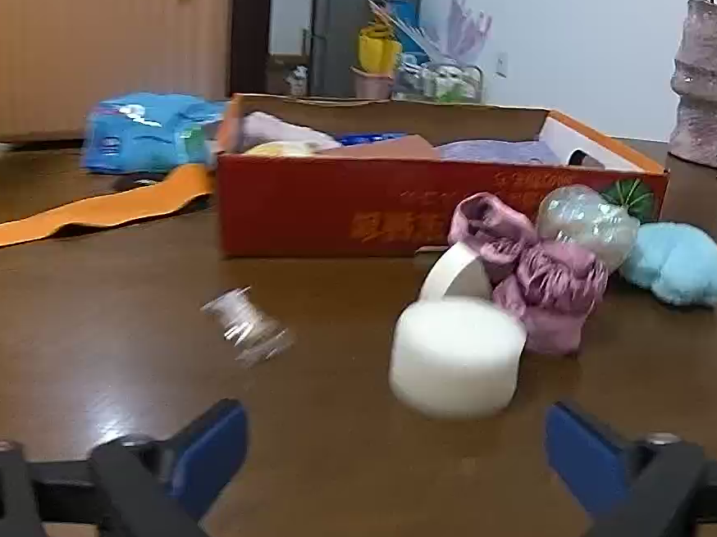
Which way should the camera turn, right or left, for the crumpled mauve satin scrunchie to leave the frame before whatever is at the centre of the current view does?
left
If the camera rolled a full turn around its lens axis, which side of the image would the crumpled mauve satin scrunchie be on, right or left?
right
